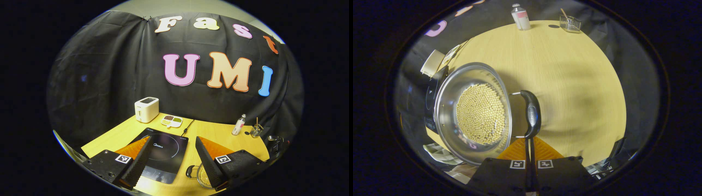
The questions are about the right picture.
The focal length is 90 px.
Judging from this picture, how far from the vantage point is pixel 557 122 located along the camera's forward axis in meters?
0.180

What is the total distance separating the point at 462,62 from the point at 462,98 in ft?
0.780

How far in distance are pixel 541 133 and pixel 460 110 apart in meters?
0.255

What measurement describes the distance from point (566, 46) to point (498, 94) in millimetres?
278

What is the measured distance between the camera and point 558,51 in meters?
0.221

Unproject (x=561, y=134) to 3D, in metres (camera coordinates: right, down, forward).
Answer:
(0.076, 0.087, 0.172)

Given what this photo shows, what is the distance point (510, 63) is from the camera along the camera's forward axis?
0.763ft

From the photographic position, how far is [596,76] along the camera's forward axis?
0.609 ft

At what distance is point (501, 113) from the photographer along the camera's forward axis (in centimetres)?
19.8

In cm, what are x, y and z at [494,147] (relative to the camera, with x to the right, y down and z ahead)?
(-8.4, 13.4, 17.6)

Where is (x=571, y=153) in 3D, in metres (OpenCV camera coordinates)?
(0.107, 0.150, 0.155)

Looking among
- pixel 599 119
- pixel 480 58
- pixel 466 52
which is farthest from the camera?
pixel 466 52

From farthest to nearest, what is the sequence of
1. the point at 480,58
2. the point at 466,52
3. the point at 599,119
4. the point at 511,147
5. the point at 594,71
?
the point at 466,52 → the point at 480,58 → the point at 594,71 → the point at 599,119 → the point at 511,147

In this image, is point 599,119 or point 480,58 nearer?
point 599,119

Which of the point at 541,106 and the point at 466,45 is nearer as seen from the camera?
the point at 541,106

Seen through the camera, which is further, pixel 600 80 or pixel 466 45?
pixel 466 45

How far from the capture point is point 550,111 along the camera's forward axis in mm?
187

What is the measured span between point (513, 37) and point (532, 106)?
1.168 feet

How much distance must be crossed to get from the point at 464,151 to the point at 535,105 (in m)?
0.276

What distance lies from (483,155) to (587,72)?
383 millimetres

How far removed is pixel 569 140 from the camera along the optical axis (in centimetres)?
16.6

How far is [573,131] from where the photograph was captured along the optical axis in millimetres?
169

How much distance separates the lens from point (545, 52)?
0.741 feet
